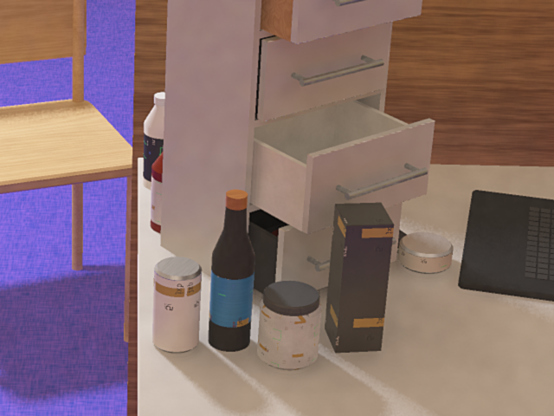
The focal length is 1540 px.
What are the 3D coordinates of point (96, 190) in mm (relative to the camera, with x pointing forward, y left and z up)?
(4360, 512, 50)

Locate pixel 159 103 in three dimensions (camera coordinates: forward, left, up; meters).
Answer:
(2.574, 0.197, 0.175)

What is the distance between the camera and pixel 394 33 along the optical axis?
2.83 metres

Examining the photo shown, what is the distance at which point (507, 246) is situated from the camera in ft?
8.16

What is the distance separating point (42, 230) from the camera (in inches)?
161.97

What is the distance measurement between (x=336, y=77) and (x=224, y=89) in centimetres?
16.2

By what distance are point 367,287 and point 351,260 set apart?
0.05 meters

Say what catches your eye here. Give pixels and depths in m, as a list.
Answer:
- bottle (232, 279): 2.110 m
- can (425, 252): 2.398 m

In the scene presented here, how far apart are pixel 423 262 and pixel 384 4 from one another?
436mm

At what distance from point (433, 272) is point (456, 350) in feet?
0.75

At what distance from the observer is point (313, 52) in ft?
7.25

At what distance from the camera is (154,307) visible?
2.13 m

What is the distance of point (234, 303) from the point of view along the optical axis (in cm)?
212.7

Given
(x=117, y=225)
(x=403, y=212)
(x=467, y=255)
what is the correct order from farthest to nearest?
(x=117, y=225) → (x=403, y=212) → (x=467, y=255)

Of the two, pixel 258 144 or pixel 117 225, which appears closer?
pixel 258 144

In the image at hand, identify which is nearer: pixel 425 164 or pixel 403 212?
pixel 425 164

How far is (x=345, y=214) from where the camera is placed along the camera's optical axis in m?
2.12

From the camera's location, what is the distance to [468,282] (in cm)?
236.5
